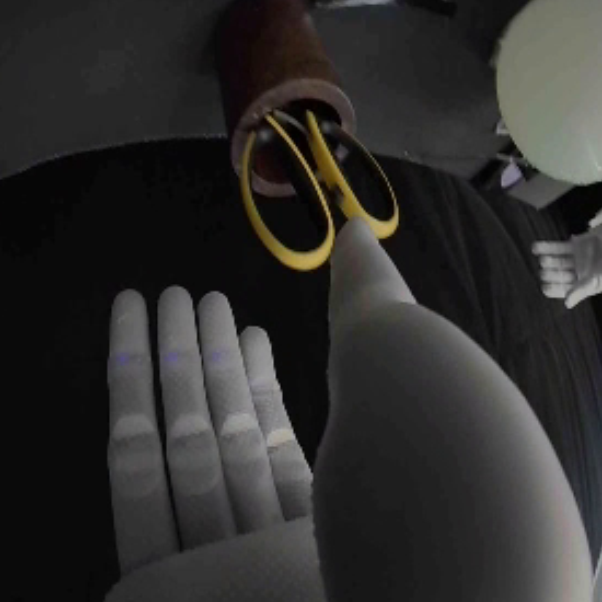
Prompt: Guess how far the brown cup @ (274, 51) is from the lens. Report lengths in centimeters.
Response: Approximately 17.5 centimeters.

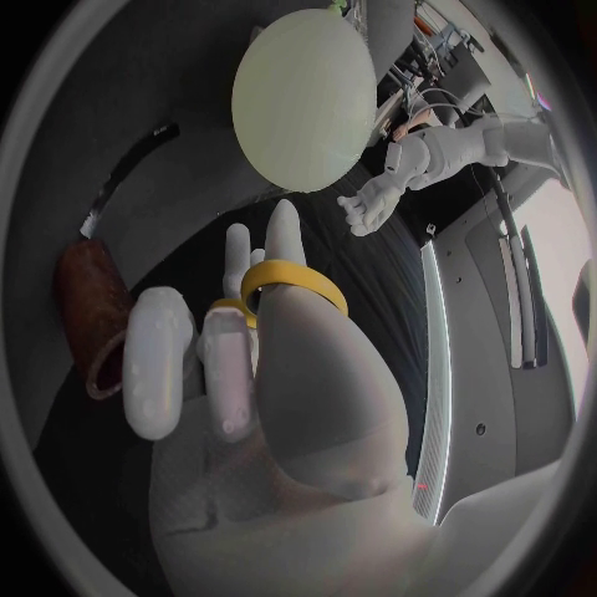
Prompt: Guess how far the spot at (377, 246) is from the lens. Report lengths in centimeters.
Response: Approximately 135.2 centimeters.

